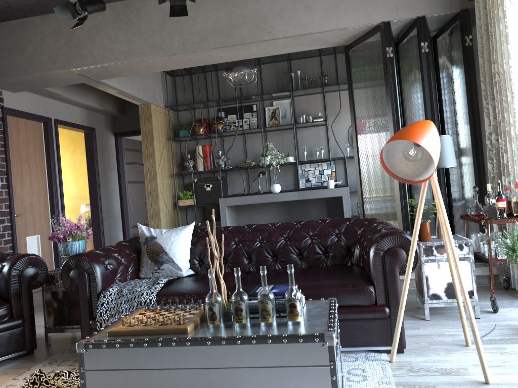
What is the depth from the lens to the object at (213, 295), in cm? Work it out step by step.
Edge pixels: (211, 269), (214, 328)
Real size across the view: about 29.4 cm
Size in pixels = sqrt((214 - 211)^2 + (328 - 269)^2) = 59 px
Focal length: about 450 px
Distance = focal length * real size / size in pixels = 450 * 29.4 / 59 = 224.2 cm
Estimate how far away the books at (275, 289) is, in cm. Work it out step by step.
Edge pixels: (246, 292), (286, 291)
Real size across the view: about 21.7 cm
Size in pixels = sqrt((286 - 246)^2 + (292 - 291)^2) = 40 px
Distance = focal length * real size / size in pixels = 450 * 21.7 / 40 = 244.1 cm
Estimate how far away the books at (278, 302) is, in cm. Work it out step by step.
Edge pixels: (249, 303), (304, 298)
Real size across the view: about 30.3 cm
Size in pixels = sqrt((304 - 249)^2 + (303 - 298)^2) = 55 px
Distance = focal length * real size / size in pixels = 450 * 30.3 / 55 = 247.9 cm
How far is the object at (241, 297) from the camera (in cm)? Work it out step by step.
Edge pixels: (237, 267), (241, 327)
Real size across the view: about 29.7 cm
Size in pixels = sqrt((241 - 237)^2 + (327 - 267)^2) = 60 px
Distance = focal length * real size / size in pixels = 450 * 29.7 / 60 = 222.8 cm
